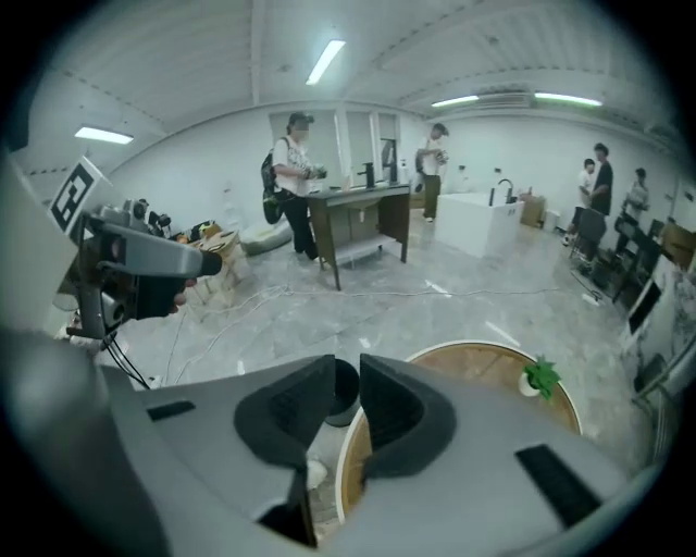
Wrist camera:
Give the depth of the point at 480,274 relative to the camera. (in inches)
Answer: about 49.8 inches
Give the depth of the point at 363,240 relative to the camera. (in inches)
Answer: about 63.7 inches
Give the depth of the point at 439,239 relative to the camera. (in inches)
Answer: about 75.8 inches
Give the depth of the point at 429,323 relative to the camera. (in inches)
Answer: about 37.5 inches
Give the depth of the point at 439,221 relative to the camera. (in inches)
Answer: about 72.0 inches
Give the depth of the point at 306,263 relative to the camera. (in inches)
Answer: about 72.2 inches
